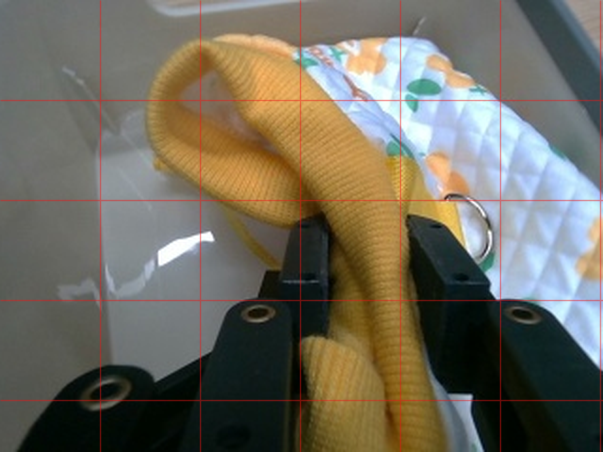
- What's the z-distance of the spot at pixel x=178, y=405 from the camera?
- 6.7 centimeters
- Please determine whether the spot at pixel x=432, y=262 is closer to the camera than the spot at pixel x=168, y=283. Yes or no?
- yes
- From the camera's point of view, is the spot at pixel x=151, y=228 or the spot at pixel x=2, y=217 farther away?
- the spot at pixel x=151, y=228
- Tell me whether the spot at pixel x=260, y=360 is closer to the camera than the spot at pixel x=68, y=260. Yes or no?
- yes
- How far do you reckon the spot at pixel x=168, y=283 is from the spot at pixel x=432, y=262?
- 13.3 centimeters
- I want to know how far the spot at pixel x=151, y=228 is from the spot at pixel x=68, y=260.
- 4.0 centimeters
